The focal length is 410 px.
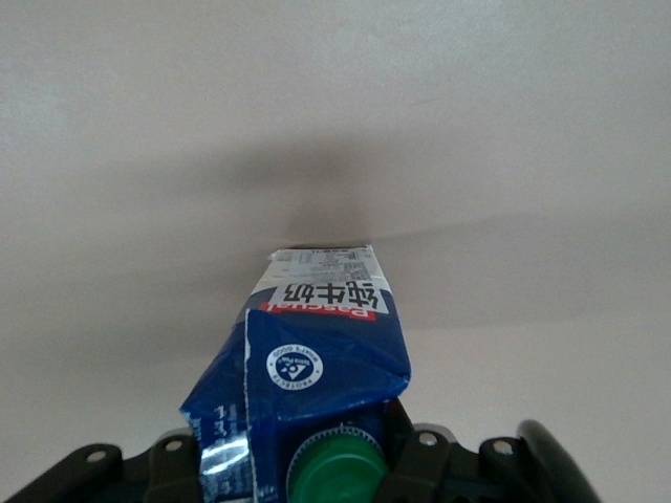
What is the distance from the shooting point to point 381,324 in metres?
0.157

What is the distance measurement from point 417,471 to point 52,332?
1.201 feet

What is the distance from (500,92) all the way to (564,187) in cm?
8.0

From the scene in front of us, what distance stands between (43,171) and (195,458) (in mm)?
283

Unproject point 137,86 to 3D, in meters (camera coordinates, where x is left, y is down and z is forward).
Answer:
(0.134, -0.112, 0.269)

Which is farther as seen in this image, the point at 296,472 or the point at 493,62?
the point at 493,62

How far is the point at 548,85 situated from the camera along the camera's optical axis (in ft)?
0.834

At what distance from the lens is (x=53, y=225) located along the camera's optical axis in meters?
0.310

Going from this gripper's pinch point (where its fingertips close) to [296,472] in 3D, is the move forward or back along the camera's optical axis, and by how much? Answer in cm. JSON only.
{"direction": "back", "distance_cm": 5.1}

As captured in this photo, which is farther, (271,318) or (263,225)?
(263,225)

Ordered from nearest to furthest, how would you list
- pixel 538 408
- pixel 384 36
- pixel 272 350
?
pixel 272 350, pixel 384 36, pixel 538 408

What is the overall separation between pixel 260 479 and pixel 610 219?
0.944 ft

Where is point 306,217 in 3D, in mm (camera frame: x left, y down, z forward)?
(23, -26, 296)

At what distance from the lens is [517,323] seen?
318 millimetres

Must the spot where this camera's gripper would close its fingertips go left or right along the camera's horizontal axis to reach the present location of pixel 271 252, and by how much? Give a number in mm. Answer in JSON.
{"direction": "left", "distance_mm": 40}

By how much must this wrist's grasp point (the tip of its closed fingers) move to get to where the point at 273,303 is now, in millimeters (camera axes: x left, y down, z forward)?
(17, -38, 11)

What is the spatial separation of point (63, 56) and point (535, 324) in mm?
388

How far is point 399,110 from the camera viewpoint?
26.5 centimetres

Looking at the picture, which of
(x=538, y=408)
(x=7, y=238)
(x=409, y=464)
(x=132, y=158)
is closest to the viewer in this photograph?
(x=409, y=464)

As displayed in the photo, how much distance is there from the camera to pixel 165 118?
27.6cm

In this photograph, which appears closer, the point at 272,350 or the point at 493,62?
the point at 272,350

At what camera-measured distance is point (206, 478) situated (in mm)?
91

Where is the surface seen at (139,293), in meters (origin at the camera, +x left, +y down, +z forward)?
(0.161, 0.033, 0.328)

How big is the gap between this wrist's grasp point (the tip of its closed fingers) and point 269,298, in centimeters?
4.9

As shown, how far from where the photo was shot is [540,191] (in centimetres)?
27.9

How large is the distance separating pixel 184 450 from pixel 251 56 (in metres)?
0.234

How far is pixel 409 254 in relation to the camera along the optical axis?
302 millimetres
